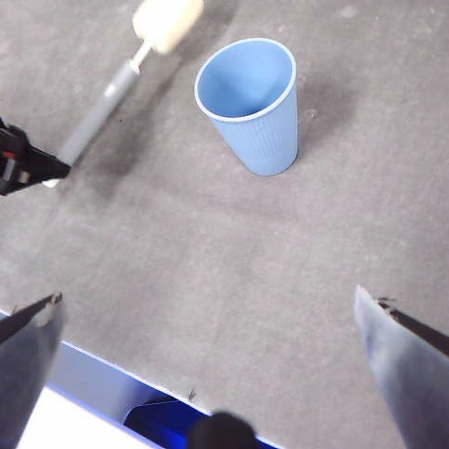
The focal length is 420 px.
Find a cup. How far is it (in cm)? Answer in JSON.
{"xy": [250, 105], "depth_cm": 40.7}
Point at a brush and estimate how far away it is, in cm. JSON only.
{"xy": [110, 94], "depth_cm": 51.5}
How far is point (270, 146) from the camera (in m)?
0.359
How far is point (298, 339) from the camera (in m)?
0.344
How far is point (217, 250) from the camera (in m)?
0.400
